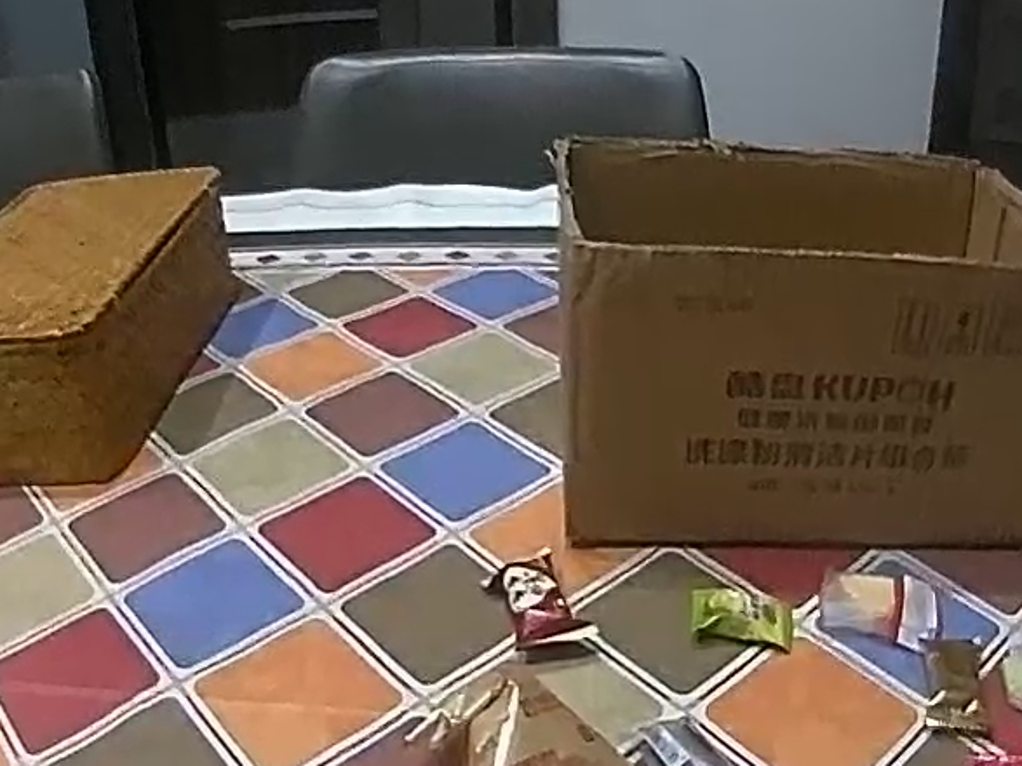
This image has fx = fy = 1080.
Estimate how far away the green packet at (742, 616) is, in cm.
47.3
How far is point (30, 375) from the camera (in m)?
0.521
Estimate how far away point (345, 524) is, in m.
0.523
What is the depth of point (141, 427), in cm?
58.8
